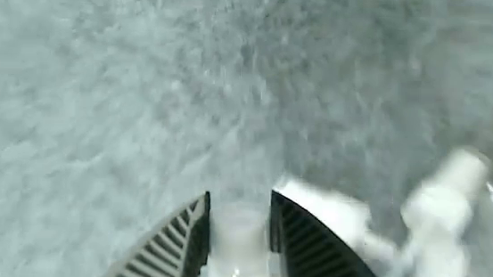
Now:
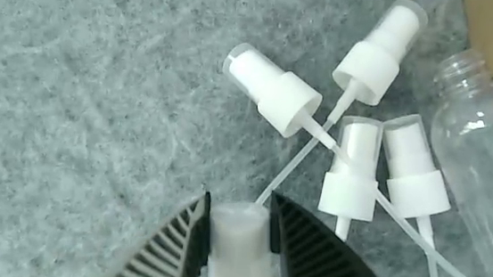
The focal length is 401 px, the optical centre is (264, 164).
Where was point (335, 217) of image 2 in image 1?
out of view
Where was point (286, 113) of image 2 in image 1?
hidden
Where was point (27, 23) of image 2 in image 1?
[66, 137]
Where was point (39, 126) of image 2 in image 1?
[92, 234]
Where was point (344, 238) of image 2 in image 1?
out of view
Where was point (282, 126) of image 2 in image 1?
hidden
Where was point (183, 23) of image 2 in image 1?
[226, 140]
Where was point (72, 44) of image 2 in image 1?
[116, 159]
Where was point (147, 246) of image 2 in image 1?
on the gripper
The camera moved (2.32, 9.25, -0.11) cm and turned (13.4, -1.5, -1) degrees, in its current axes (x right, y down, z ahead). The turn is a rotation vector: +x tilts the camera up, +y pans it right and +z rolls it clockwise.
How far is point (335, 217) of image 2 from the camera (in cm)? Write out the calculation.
Match in image 1: out of view, so can't triangulate
Depth ~ 17.1 cm
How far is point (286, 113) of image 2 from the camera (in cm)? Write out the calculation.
Match in image 1: hidden, so can't triangulate
Depth ~ 15.3 cm
